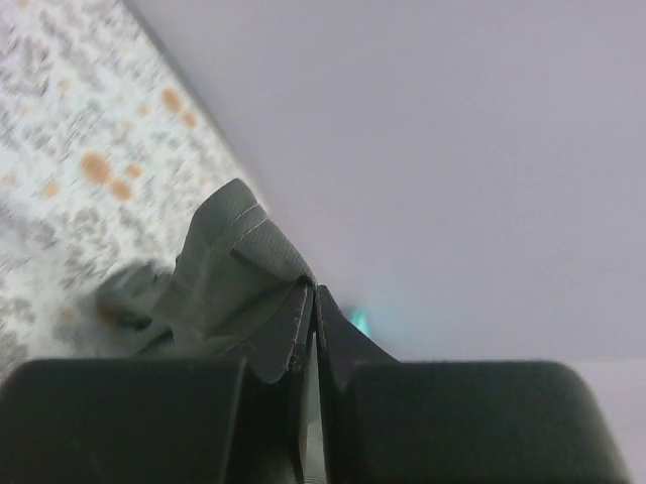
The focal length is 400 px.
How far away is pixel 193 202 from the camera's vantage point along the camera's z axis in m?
0.63

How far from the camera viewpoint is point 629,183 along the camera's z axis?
61.5 centimetres

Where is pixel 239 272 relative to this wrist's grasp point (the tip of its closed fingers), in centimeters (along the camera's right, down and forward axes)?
(-2.9, -0.7, 1.2)

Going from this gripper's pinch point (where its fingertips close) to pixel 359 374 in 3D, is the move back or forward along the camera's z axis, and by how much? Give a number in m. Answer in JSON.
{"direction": "back", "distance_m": 0.117}

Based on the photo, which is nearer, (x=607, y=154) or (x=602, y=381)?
(x=607, y=154)

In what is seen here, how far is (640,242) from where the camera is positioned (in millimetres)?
674

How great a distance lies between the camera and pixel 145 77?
1.982 feet

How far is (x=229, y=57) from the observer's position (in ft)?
2.13

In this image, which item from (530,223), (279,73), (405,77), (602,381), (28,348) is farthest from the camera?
(602,381)

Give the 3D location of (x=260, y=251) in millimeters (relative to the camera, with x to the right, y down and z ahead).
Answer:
(-21, 2, 157)

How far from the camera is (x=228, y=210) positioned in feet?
0.55

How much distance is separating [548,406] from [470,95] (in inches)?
25.53

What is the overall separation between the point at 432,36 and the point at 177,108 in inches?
16.08

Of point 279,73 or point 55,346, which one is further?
point 279,73

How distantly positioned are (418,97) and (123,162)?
0.45 m

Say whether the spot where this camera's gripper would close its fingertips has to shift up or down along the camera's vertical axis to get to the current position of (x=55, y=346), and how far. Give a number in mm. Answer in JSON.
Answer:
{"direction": "down", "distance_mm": 89}

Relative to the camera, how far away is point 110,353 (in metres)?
0.47

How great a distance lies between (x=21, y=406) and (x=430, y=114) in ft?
2.19

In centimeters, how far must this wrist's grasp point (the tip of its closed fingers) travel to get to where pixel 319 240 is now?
71.2

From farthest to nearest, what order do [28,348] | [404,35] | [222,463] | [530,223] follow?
1. [530,223]
2. [404,35]
3. [28,348]
4. [222,463]

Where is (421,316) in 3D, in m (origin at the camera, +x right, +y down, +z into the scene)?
(0.251, 0.166, 0.934)

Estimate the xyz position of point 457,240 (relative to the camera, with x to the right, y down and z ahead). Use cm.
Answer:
(27.8, -1.0, 77.0)

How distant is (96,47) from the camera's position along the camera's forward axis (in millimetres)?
538

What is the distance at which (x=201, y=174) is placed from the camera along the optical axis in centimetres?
66.1

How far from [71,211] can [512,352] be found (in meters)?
0.95

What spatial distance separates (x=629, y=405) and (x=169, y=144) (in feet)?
3.80

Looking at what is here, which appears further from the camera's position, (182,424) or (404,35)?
(404,35)
